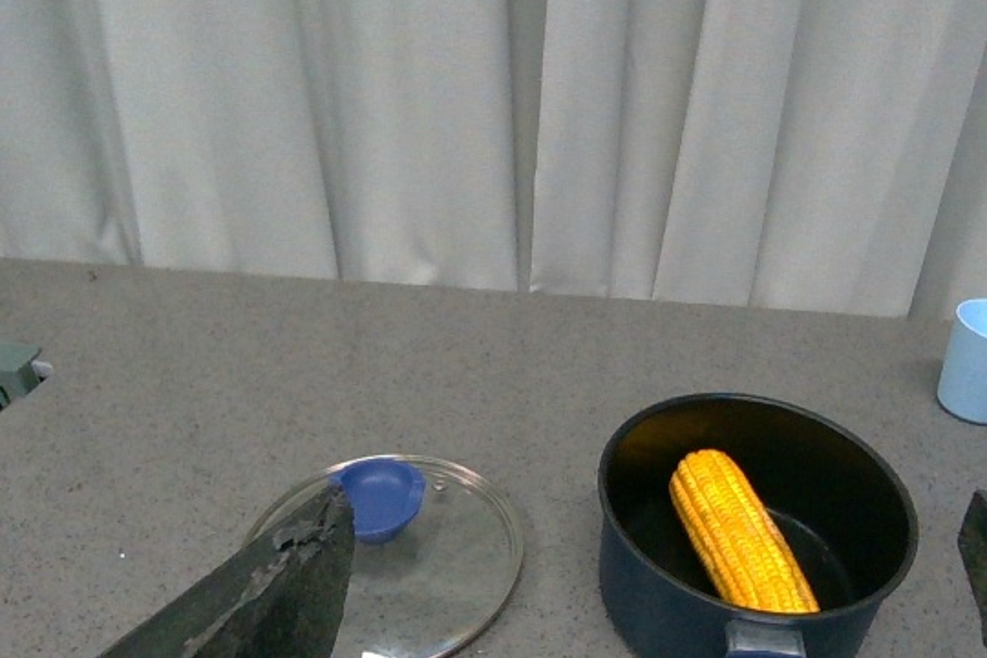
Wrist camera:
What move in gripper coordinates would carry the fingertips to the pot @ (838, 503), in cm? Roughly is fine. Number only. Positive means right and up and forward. 14, -22, 27
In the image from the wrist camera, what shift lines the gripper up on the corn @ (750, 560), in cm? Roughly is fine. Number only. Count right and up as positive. 8, -20
